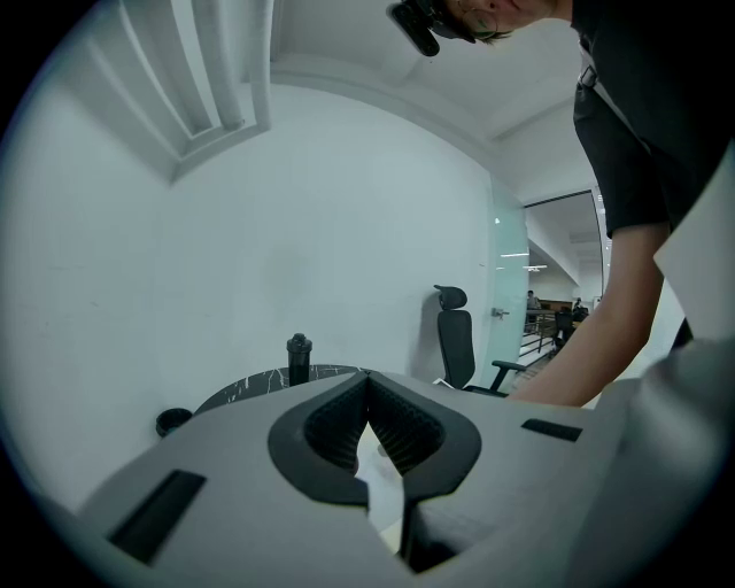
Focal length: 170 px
Which has more distance from the camera: the point at (461, 248) or the point at (385, 224)?
1) the point at (461, 248)
2) the point at (385, 224)
=> 1
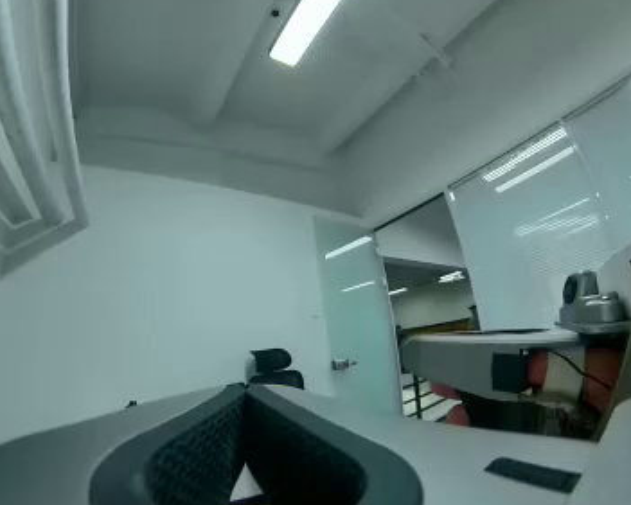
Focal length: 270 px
Which has more distance from the camera: the point at (27, 162) or the point at (383, 162)?
1) the point at (383, 162)
2) the point at (27, 162)
=> 1
